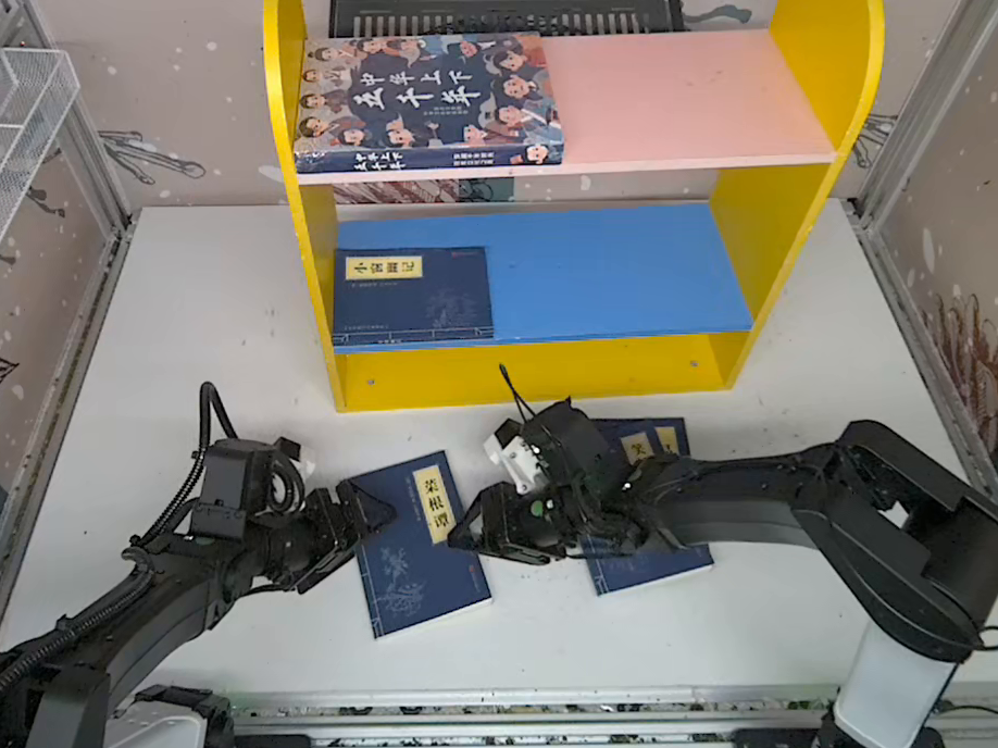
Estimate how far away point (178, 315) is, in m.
1.124
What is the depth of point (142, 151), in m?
1.179
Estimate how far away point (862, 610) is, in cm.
50.1
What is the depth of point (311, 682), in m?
0.824
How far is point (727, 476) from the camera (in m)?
0.607
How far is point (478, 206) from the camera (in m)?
1.257
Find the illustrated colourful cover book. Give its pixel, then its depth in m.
(371, 103), 0.716 m
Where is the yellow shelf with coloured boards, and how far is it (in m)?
(637, 273), 0.964 m
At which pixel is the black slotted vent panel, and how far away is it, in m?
(365, 1), 0.931 m
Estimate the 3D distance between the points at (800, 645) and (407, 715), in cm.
41.6
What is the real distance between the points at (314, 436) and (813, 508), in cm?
64.3
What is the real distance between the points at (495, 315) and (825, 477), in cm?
44.5
